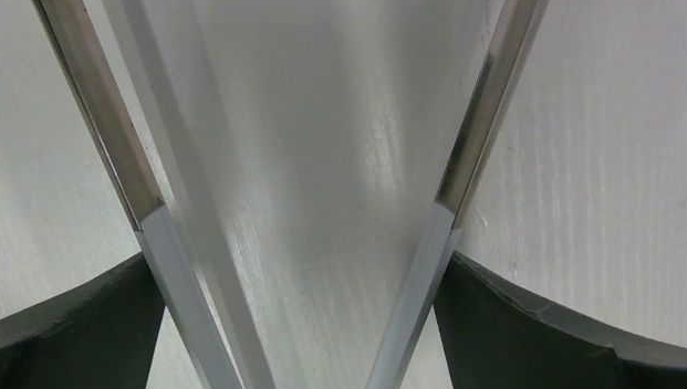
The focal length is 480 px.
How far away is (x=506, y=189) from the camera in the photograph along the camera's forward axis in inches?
5.95

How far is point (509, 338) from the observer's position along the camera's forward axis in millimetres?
95

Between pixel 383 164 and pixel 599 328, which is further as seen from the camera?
pixel 383 164

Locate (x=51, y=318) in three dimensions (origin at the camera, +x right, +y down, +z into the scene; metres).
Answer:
(-0.054, 0.023, 0.084)

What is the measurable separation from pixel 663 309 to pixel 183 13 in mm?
179

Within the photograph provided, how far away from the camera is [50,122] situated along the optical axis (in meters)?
0.137

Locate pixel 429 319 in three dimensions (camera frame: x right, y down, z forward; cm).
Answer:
(2.9, 4.2, 16.4)

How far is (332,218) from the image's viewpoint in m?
0.151

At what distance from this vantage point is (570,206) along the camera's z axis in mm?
154

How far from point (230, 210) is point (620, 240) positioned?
124mm

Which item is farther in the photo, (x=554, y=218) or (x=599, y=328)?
(x=554, y=218)

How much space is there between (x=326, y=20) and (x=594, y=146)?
0.088 m

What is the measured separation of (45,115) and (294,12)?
0.080 metres

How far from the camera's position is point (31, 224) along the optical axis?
0.146 metres

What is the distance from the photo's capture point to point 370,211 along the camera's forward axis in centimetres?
15.1

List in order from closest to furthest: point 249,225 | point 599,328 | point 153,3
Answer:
point 599,328 < point 153,3 < point 249,225

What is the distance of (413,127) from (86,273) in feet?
0.380

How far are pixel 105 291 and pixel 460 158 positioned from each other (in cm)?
10.4

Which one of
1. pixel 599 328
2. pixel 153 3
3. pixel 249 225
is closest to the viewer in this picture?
pixel 599 328

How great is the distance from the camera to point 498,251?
0.157m

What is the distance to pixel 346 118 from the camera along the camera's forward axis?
0.465 feet

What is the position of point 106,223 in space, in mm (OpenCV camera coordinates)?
(-76, 9, 147)

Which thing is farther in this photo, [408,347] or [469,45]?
[408,347]
